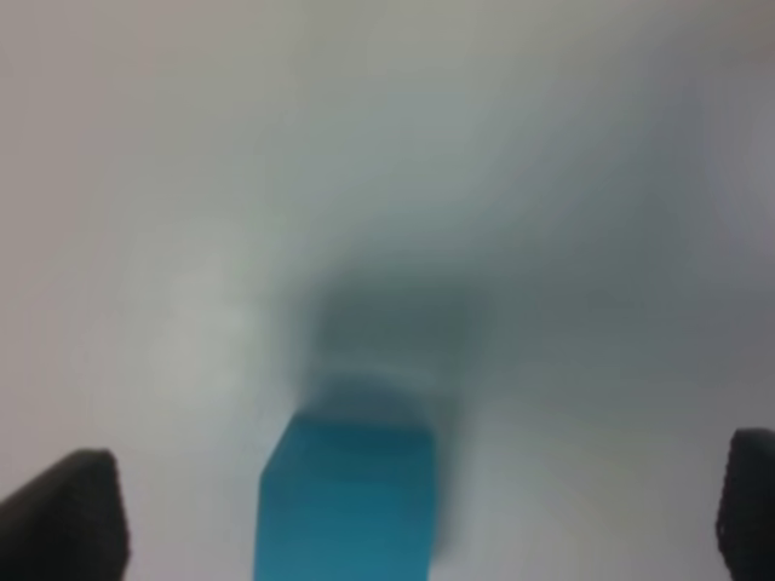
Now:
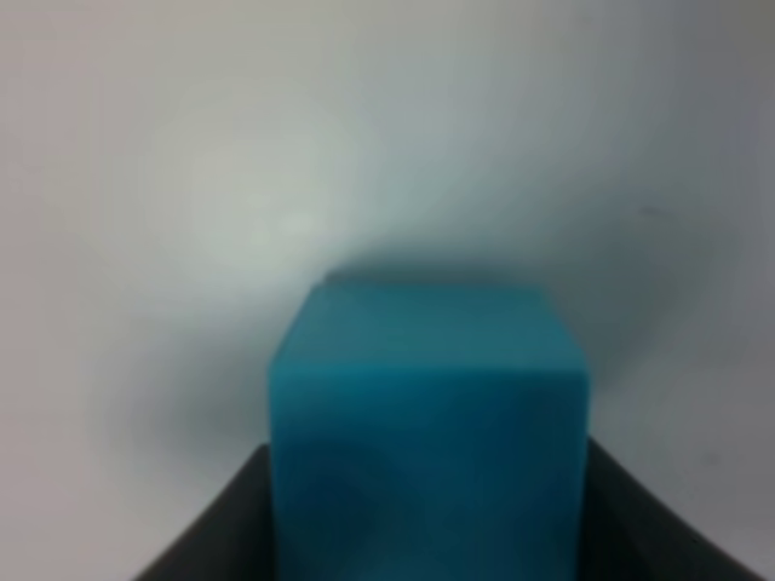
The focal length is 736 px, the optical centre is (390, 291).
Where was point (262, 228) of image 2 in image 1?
[197, 376]
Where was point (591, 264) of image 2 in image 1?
[414, 393]
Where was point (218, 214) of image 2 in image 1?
[168, 369]
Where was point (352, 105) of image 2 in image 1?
[254, 298]
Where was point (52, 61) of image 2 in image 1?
[60, 276]
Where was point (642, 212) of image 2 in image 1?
[443, 359]
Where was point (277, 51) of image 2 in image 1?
[205, 266]
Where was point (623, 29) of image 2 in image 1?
[419, 249]
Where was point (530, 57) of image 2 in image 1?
[364, 266]
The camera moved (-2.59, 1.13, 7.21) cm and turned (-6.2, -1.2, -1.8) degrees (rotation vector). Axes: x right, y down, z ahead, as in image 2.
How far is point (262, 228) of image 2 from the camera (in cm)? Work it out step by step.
Same point in image 1: (197, 376)
Lens distortion: small
With the camera's turn undone = (197, 376) rotated by (6.2, 1.2, 1.8) degrees = (213, 290)
Shift in y = 290 - 228 = 62 px
Pixels from centre = 290 - 291 = -1 px
Depth = (focal length * move down - pixels from centre * move ahead) / shift = (736 * 1.13 - (-1) * 7.21) / 62 = (831.68 - (-7.21)) / 62 = 838.89 / 62 = 13.5 cm
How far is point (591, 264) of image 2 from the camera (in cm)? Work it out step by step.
Same point in image 1: (414, 393)
Lens distortion: small
With the camera's turn undone = (414, 393) rotated by (6.2, 1.2, 1.8) degrees = (427, 314)
Shift in x = 427 - 591 = -164 px
Pixels from centre = 427 - 390 = 37 px
Depth = (focal length * move right - pixels from centre * move ahead) / shift = (736 * (-2.59) - 37 * 7.21) / (-164) = (-1906.24 - 266.77) / (-164) = -2173.01 / (-164) = 13.3 cm
